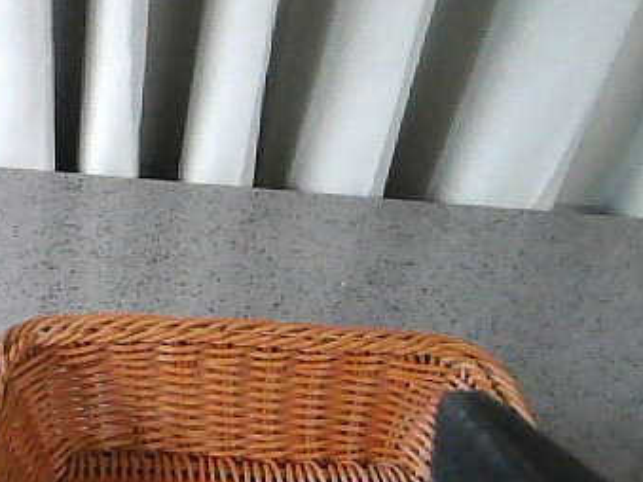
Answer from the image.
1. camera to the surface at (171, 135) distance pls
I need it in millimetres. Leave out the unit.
644
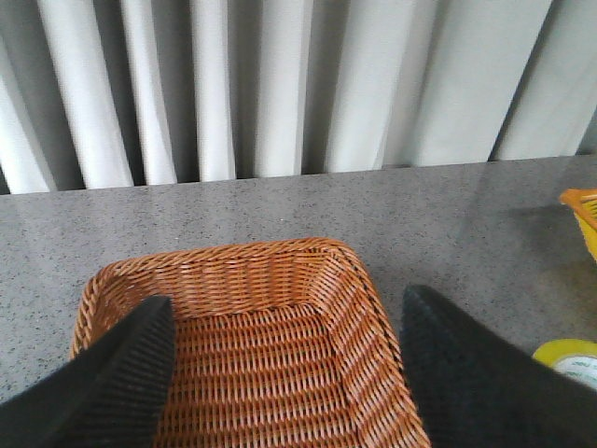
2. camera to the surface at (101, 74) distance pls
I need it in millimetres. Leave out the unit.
522
